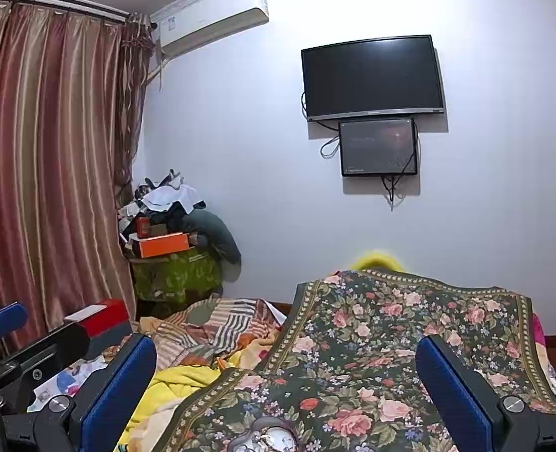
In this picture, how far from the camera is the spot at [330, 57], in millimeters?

around 1501 mm

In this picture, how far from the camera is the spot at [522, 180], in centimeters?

around 121 cm

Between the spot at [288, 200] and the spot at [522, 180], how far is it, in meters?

around 1.33 m

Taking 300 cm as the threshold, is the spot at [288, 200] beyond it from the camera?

nope

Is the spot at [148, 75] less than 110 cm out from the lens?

nope

